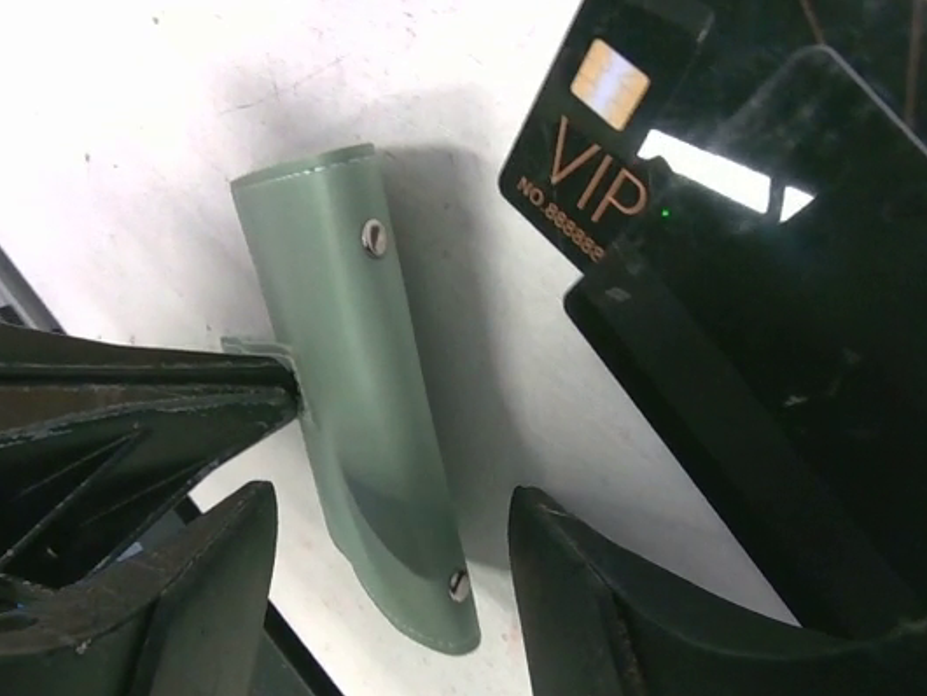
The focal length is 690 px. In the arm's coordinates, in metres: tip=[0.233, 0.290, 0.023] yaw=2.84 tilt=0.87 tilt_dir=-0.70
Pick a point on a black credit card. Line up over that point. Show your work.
Black credit card: pixel (574, 175)
Going straight down, the gripper lands at: (392, 500)
Offset right in the image ≈ 0.022 m
Offset up in the image ≈ 0.069 m
Image right, in the arm's axes = (cos(yaw), sin(yaw)) = (cos(2.84), sin(2.84)) = (-0.955, 0.297)
Image up, in the arm's axes = (-sin(yaw), cos(yaw)) = (-0.297, -0.955)
Move = offset right · image right + offset up · image up = 0.022 · (-0.955, 0.297) + 0.069 · (-0.297, -0.955) = (-0.042, -0.059) m
New position = tip + move = (0.233, 0.290) + (-0.042, -0.059) = (0.191, 0.231) m
Distance to move = √((-0.042)² + (-0.059)²) = 0.072 m
Already lined up (within 0.02 m)? 0.072 ≥ 0.02, so no
